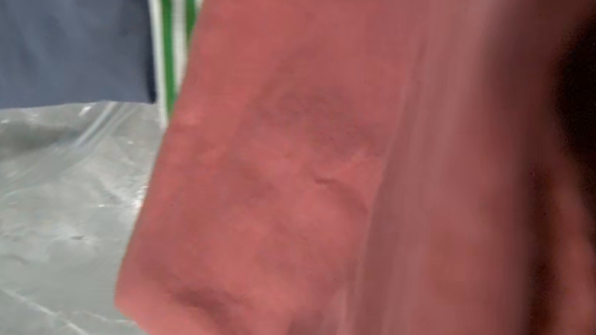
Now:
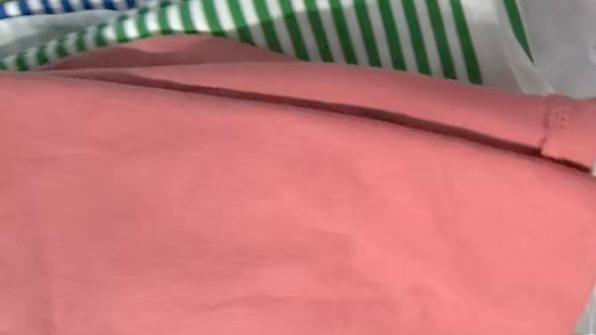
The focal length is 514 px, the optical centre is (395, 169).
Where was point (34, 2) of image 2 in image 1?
out of view
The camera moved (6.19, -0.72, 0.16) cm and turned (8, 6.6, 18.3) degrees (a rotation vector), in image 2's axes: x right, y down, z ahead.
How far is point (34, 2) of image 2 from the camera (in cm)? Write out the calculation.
Same point in image 1: out of view, so can't triangulate
Depth ~ 21.8 cm
